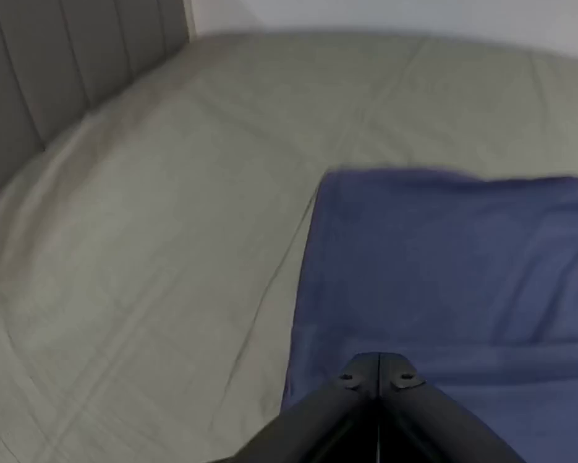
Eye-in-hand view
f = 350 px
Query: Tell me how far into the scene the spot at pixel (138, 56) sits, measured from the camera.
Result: Approximately 0.774 metres.
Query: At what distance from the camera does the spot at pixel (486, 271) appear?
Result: Estimated at 0.272 metres.
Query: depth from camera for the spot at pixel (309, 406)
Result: 0.080 metres or so.
